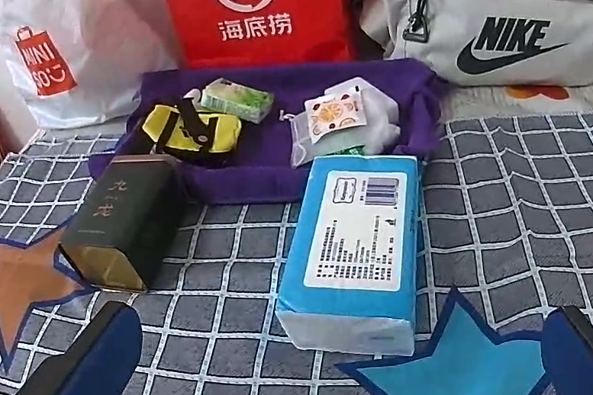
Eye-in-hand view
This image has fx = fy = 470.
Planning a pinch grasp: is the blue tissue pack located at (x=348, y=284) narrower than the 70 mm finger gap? no
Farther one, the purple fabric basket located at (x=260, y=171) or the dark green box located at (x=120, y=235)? The purple fabric basket.
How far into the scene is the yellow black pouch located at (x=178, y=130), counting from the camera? Looks like 499 mm.
